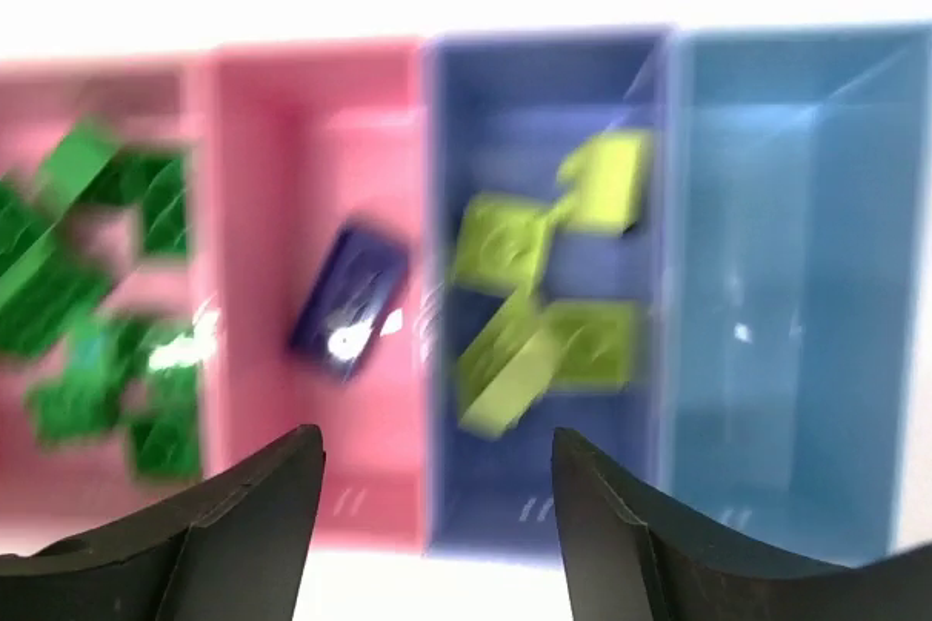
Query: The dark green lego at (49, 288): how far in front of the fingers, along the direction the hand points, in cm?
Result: 10.7
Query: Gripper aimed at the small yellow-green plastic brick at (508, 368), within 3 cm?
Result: no
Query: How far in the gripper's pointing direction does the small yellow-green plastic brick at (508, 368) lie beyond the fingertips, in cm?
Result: 6.0
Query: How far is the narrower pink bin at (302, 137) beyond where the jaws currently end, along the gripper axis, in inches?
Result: 6.1
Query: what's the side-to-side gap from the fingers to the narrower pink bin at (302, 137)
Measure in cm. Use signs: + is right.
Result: -6.1
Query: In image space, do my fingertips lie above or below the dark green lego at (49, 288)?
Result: below
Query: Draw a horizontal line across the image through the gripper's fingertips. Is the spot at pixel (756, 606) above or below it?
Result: below
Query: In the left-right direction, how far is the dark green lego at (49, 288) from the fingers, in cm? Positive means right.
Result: -16.9
